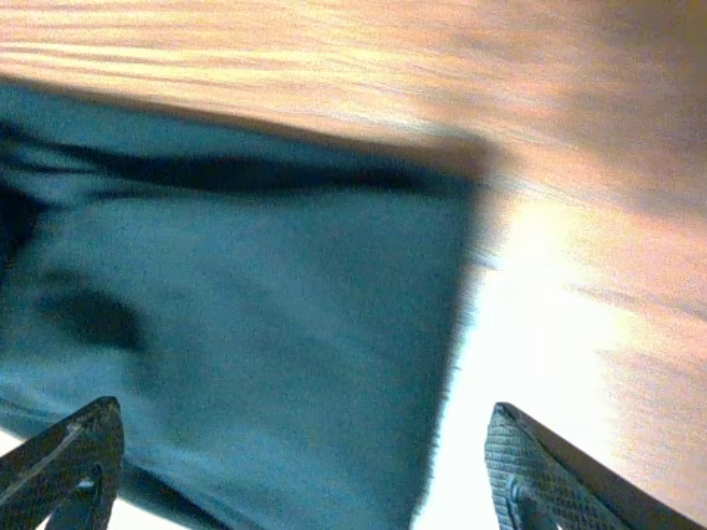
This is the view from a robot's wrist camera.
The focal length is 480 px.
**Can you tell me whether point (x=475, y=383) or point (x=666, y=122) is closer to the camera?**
Point (x=666, y=122)

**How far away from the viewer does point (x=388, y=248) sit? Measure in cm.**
17.5 cm

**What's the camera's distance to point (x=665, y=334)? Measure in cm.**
15.5 cm

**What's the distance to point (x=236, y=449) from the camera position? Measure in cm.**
20.8 cm

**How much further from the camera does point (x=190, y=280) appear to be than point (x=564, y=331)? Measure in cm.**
3.9 cm

